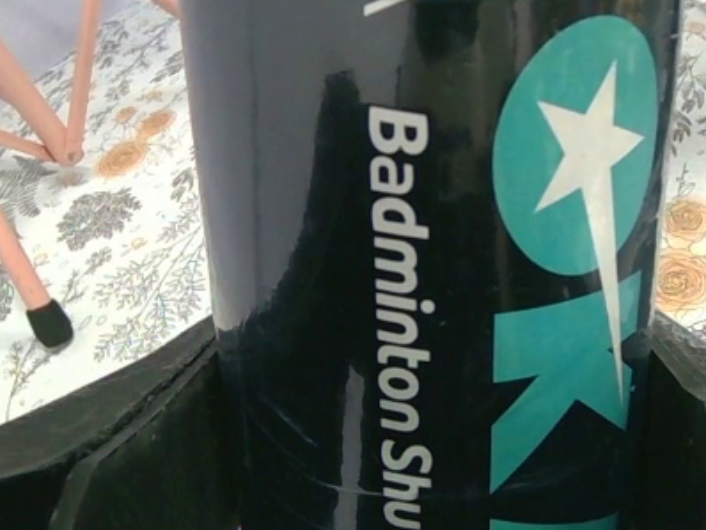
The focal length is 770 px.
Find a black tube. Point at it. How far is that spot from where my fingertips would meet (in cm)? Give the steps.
Where the fingertips would meet: pixel (446, 317), depth ≈ 14.9 cm
Black tube: pixel (447, 142), depth ≈ 8.0 cm
Forward = object depth - fingertip depth = 8.0 - 14.9 = -6.9 cm
Right of the fingertips ≈ 0.1 cm
Down from the fingertips ≈ -2.7 cm
Distance = √(forward² + right² + down²) = √((-6.9)² + 0.1² + (-2.7)²) = 7.4 cm
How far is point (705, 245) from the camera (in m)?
0.398
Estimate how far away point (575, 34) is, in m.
0.080
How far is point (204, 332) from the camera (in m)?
0.122
